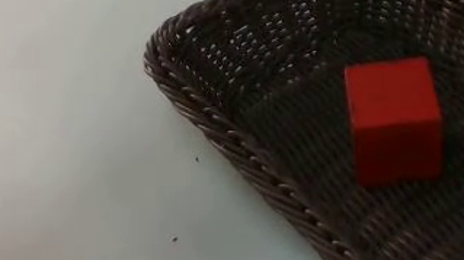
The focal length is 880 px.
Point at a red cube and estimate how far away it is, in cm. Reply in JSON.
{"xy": [396, 116], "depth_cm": 48.2}
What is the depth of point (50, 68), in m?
0.626
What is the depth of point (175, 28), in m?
0.548
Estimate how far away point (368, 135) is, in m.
0.485
